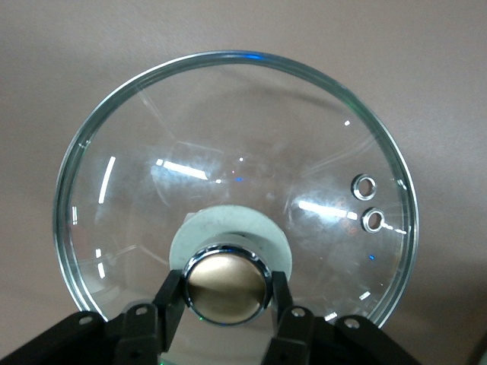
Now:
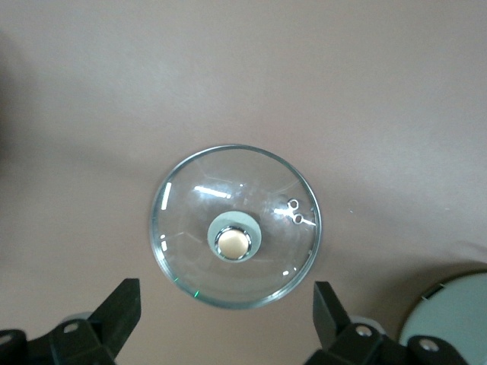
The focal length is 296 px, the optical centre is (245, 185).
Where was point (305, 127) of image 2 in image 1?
[350, 68]
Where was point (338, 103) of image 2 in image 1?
[405, 28]
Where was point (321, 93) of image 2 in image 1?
[378, 10]
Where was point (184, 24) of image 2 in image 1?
out of view
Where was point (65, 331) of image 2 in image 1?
on the gripper
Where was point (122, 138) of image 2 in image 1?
[71, 91]
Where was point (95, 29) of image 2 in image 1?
out of view
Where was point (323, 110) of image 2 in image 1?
[379, 40]
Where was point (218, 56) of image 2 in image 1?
out of view
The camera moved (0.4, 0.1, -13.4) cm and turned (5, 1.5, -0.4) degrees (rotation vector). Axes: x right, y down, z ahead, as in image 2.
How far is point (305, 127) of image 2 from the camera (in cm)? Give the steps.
Same point in image 1: (350, 68)
Lens distortion: small
With the camera's turn undone = (350, 68) rotated by (-5, -1.5, 0.4) degrees = (339, 98)
Parallax in x = 339 − 305 = 34 px
Pixels from centre = 339 − 245 = 94 px
Depth = (focal length × move right − pixels from centre × move ahead) / parallax = (296 × 0.4 − 94 × (-13.4)) / 34 = (118.4 − (-1259.6)) / 34 = 1378 / 34 = 40.5 cm
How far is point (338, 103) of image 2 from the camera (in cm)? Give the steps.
Same point in image 1: (405, 28)
Lens distortion: small
With the camera's turn undone = (405, 28) rotated by (-5, -1.5, 0.4) degrees = (390, 63)
Parallax in x = 390 − 338 = 52 px
Pixels from centre = 390 − 245 = 145 px
Depth = (focal length × move right − pixels from centre × move ahead) / parallax = (296 × 0.4 − 145 × (-13.4)) / 52 = (118.4 − (-1943)) / 52 = 2061.4 / 52 = 39.6 cm
